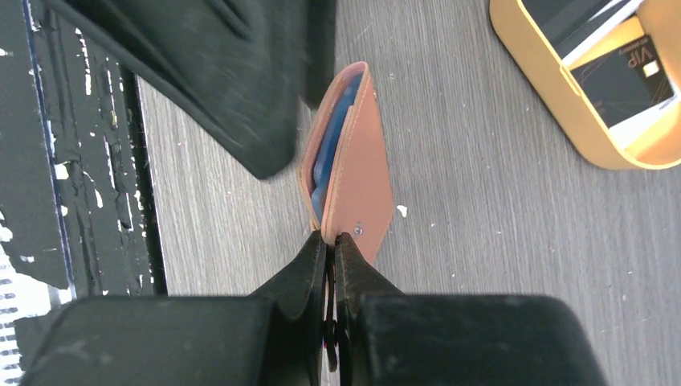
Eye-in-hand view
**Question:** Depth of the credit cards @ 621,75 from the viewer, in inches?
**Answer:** about 10.6 in

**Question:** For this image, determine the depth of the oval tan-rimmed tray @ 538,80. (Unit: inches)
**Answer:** about 10.3 in

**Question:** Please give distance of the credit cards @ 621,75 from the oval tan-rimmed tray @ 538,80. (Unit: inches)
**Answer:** about 2.7 in

